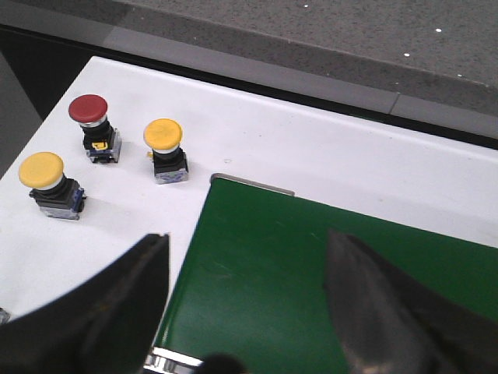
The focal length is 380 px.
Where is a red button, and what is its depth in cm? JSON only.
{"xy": [87, 108], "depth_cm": 38.7}
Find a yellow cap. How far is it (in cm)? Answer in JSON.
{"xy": [40, 171], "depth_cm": 34.4}
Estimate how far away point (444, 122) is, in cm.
48.0
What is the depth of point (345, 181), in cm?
44.3
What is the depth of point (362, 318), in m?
0.091
